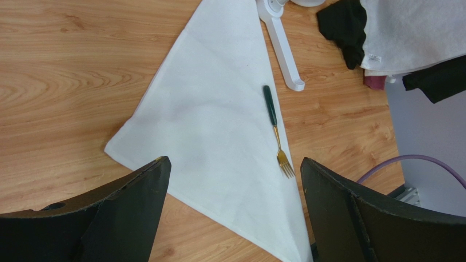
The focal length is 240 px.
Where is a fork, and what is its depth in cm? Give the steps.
Pixel: (284, 163)
Opposite edges: (263, 87), (289, 178)
Span in pixels = sqrt((289 - 263)**2 + (178 - 87)**2) = 95 px
True span ~ 19.5 cm
Depth = focal length * true span / span in pixels = 240 * 19.5 / 95 = 49.3 cm
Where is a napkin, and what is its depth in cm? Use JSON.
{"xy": [198, 123], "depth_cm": 39.9}
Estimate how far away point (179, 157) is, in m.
0.38
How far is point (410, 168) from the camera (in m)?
0.77
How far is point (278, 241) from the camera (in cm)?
46.2
